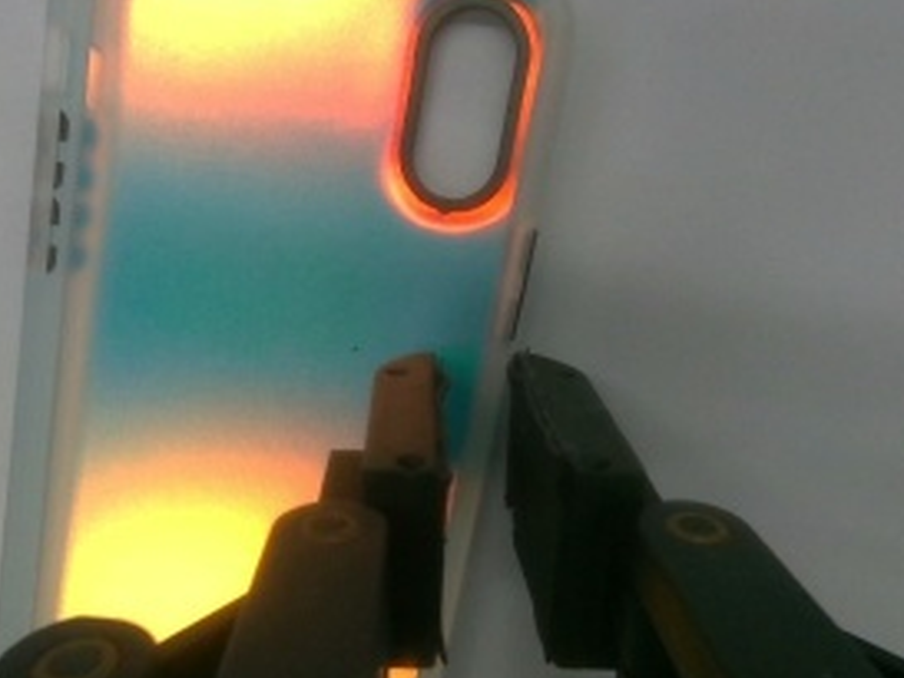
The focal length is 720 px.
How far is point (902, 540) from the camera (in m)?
0.11
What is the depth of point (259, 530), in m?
0.12
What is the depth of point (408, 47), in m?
0.11
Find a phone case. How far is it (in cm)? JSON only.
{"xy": [256, 259], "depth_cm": 11.5}
